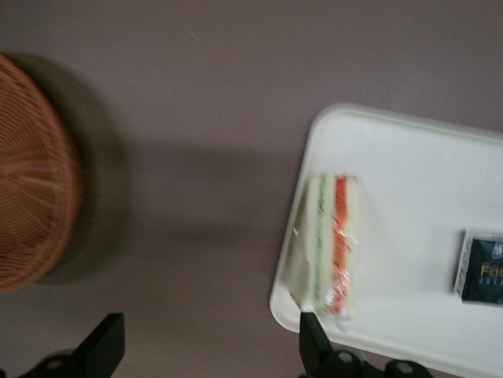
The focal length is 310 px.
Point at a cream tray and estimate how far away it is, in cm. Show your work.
Position in the image: (409, 181)
Edges: (382, 354), (432, 121)
Apparent size = sqrt((432 - 382)^2 + (354 - 121)^2) = 238 px
Actual size: about 27.3 cm
Distance = focal length * actual size / apparent size = 310 * 27.3 / 238 = 35.6 cm
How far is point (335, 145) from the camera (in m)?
0.331
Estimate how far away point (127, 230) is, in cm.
38.4
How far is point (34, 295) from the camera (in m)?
0.422
